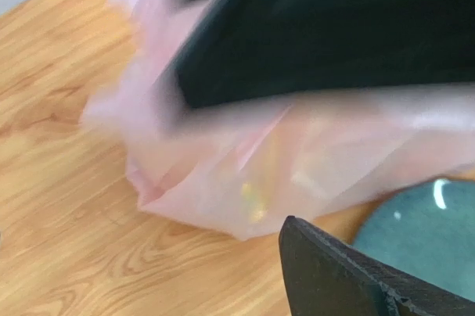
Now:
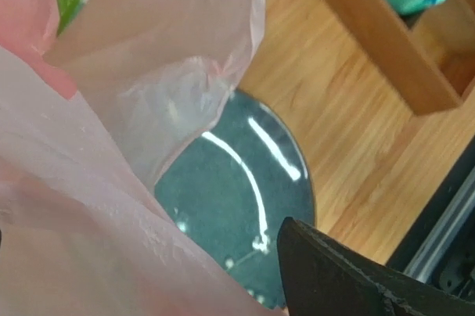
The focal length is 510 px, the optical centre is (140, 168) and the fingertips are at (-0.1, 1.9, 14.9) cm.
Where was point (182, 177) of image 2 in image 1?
[446, 268]
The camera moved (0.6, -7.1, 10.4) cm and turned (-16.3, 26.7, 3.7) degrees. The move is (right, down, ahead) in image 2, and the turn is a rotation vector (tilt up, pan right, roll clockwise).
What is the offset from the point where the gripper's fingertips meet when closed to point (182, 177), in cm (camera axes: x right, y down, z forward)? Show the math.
In image 1: (446, 268)
Lens distortion: small
Corrected for the turn = (446, 268) rotated by (16.3, -26.7, -3.7) degrees = (176, 106)
Disparity in y = 106 - 177 = -71 px
Pixels from centre = 106 - 168 = -62 px
Depth = (focal length * move down - pixels from centre * move ahead) / disparity = (510 * (-7.1) - (-62) * 10.4) / (-71) = (-3621 - (-644.8)) / (-71) = -2976.2 / (-71) = 41.9 cm
Right of the camera = (x - centre x) * depth / focal length = (182 - 140) * 41.9 / 510 = 3.5 cm
Down from the camera = (y - centre y) * depth / focal length = (177 - 168) * 41.9 / 510 = 0.7 cm
Offset = (right, down, depth) - fingertips = (3.5, 0.7, 41.9) - (-0.1, 1.9, 14.9) = (3.6, -1.2, 27.0) cm
Would the fingertips close on that exact spot? no
